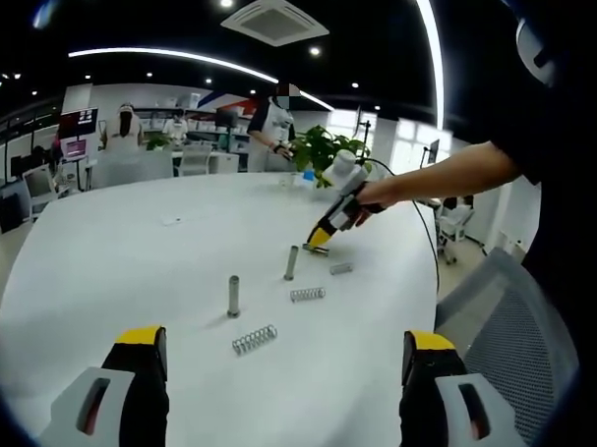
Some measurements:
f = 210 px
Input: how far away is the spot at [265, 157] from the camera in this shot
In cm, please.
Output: The depth is 156.1 centimetres.
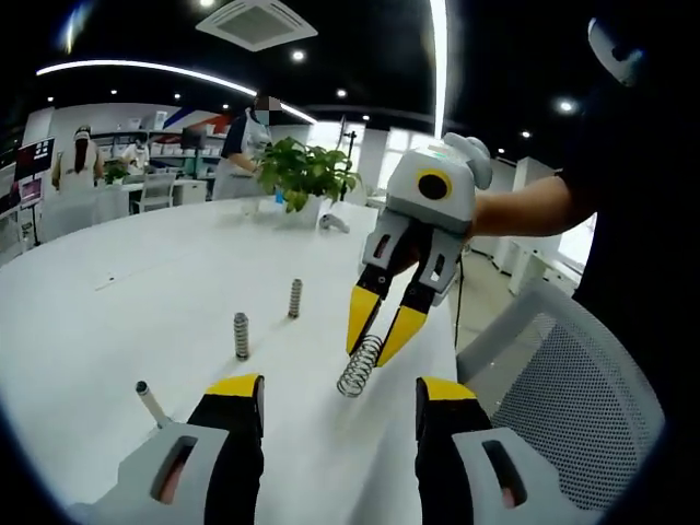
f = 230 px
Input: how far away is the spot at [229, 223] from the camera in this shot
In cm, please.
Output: The depth is 72.1 centimetres.
